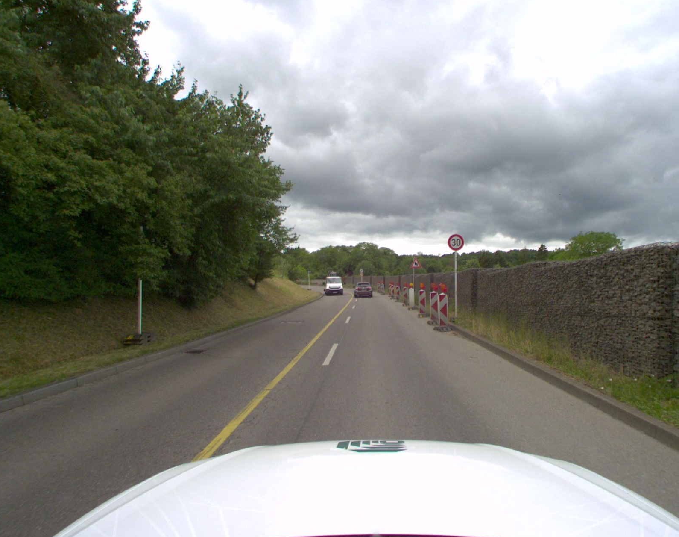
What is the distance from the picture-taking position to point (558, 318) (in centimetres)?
822

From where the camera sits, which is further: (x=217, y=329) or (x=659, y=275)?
(x=217, y=329)

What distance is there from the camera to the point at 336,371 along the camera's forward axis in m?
7.40

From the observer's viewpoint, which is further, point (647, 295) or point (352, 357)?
point (352, 357)

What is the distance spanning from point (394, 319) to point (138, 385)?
12493mm

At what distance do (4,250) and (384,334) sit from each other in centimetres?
917

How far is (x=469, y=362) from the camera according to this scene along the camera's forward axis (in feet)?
26.3

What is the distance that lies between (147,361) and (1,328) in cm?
254

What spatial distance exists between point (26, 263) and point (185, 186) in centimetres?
380

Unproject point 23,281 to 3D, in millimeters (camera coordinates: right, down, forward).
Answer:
(-6261, 267, 8661)

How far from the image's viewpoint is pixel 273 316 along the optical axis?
799 inches

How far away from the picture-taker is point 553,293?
334 inches

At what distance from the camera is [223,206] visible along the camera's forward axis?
14.6 metres

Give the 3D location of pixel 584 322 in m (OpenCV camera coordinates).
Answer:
(4.46, 0.97, 7.22)

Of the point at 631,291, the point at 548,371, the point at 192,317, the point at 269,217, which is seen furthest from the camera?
the point at 269,217

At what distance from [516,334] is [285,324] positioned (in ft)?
31.5

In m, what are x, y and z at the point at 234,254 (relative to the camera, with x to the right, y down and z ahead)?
(-4.53, -0.59, 18.43)

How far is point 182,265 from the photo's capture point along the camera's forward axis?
1574cm

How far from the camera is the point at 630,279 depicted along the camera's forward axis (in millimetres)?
5978

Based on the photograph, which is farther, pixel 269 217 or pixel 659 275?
pixel 269 217

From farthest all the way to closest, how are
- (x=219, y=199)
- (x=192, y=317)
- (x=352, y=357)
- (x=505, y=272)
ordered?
1. (x=192, y=317)
2. (x=219, y=199)
3. (x=505, y=272)
4. (x=352, y=357)

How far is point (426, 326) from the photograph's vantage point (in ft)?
48.4

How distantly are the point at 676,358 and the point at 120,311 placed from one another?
12.8 metres
